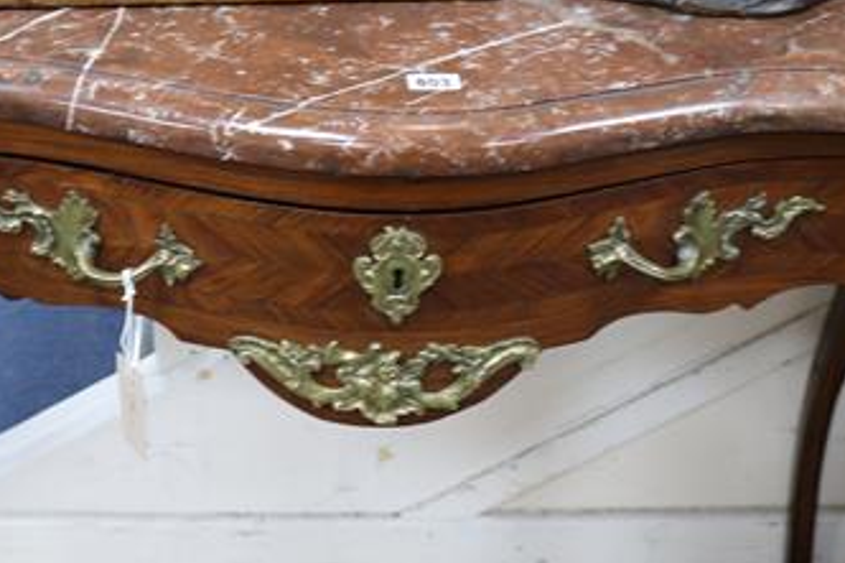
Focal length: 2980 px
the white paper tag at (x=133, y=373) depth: 2.15 m
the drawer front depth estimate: 2.04 m
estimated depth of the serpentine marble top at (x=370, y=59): 2.05 m
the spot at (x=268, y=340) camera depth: 2.10 m
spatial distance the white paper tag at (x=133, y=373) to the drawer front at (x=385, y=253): 0.23 m
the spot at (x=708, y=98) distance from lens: 2.01 m
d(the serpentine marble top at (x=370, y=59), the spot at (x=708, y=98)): 0.23 m
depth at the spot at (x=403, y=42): 2.07 m
